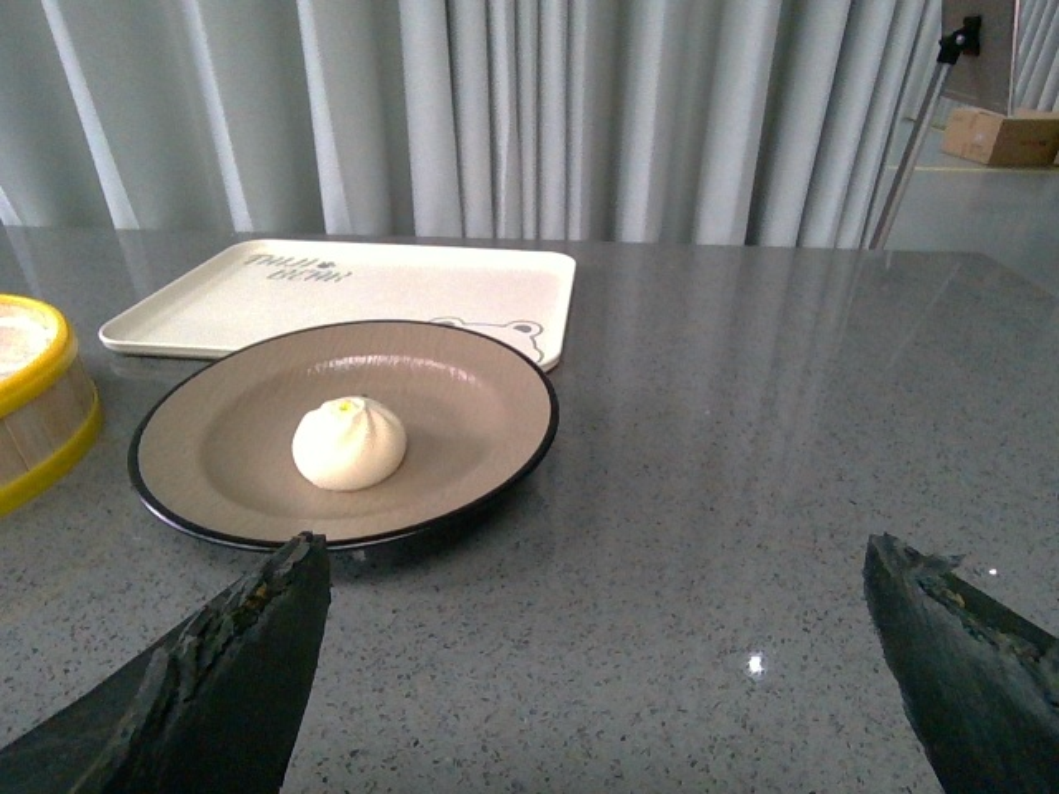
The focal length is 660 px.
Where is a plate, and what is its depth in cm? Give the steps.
Pixel: (210, 463)
Opposite edges: (130, 453), (557, 418)
Span in pixels = √((557 - 130)² + (453 - 418)²) = 428 px
True span ≈ 21.5 cm
Distance = focal length · true span / span in pixels = 660 · 21.5 / 428 = 33.2 cm
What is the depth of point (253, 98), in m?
0.737
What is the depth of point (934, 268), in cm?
70.4
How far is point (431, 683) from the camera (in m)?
0.268
